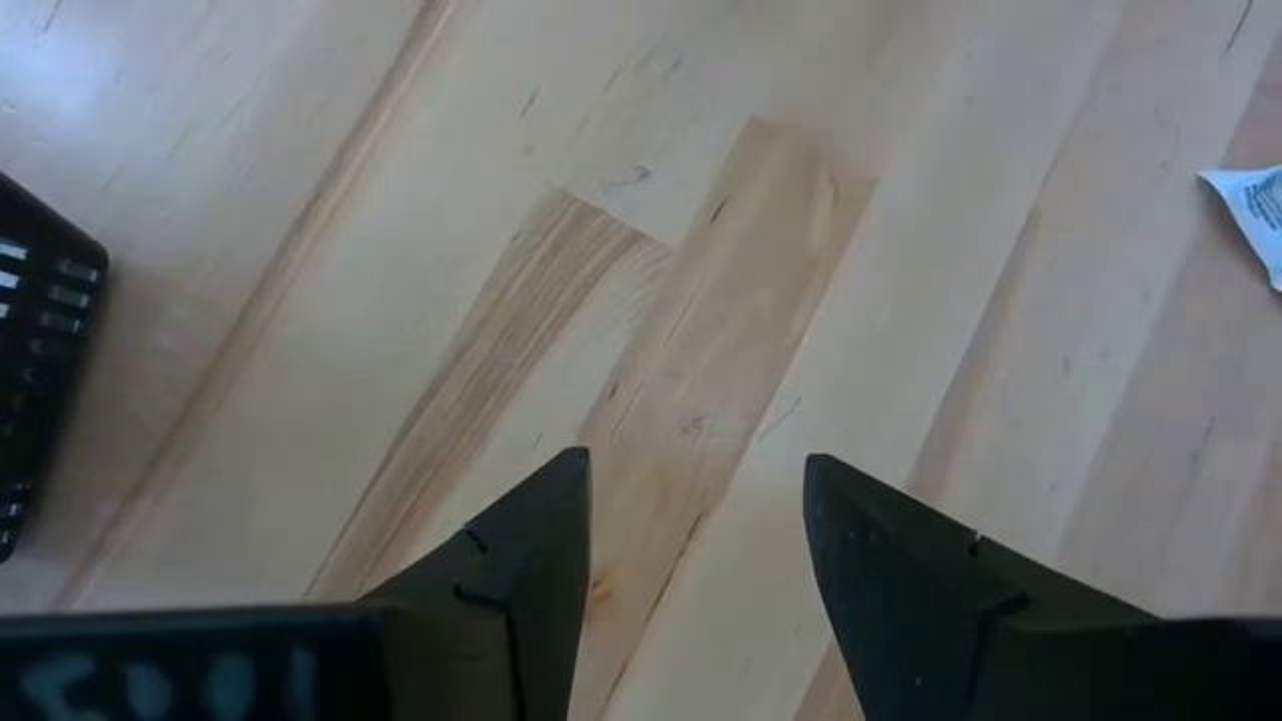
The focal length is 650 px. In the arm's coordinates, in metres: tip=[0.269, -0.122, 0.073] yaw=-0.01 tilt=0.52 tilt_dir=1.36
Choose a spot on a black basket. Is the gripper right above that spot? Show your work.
Black basket: at (51, 257)
Going straight down, the gripper lands at: (655, 475)
Error right in the picture ~ -0.149 m
Error up in the picture ~ 0.053 m
Picture right, in the arm's axes = (cos(yaw), sin(yaw)) = (cos(-0.01), sin(-0.01)) = (1.000, -0.010)
Picture up, in the arm's axes = (-sin(yaw), cos(yaw)) = (0.010, 1.000)
Move = error right * picture right + error up * picture up = -0.149 * (1.000, -0.010) + 0.053 * (0.010, 1.000) = (-0.148, 0.054) m
Goal = tip + move = (0.269, -0.122) + (-0.148, 0.054) = (0.121, -0.068) m
Length of the move = sqrt((-0.148)**2 + 0.054**2) = 0.158 m
Lined up (within 0.02 m)? 0.158 >= 0.02, so no
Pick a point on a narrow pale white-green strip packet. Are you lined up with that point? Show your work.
Narrow pale white-green strip packet: at (1248, 189)
Going straight down, the gripper lands at: (655, 475)
Error right in the picture ~ 0.175 m
Error up in the picture ~ 0.084 m
Picture right, in the arm's axes = (cos(yaw), sin(yaw)) = (cos(-0.01), sin(-0.01)) = (1.000, -0.010)
Picture up, in the arm's axes = (-sin(yaw), cos(yaw)) = (0.010, 1.000)
Move = error right * picture right + error up * picture up = 0.175 * (1.000, -0.010) + 0.084 * (0.010, 1.000) = (0.176, 0.082) m
Goal = tip + move = (0.269, -0.122) + (0.176, 0.082) = (0.445, -0.040) m
Length of the move = sqrt(0.176**2 + 0.082**2) = 0.194 m
Lined up (within 0.02 m)? 0.194 >= 0.02, so no
